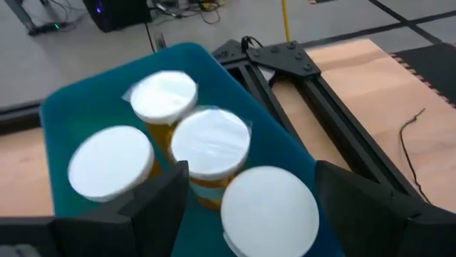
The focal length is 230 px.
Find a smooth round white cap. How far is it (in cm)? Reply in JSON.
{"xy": [269, 208], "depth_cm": 10.3}
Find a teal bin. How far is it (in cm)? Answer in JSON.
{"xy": [86, 107], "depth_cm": 19.1}
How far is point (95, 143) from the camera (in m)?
0.13
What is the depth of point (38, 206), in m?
0.18
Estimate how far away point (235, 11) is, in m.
2.10
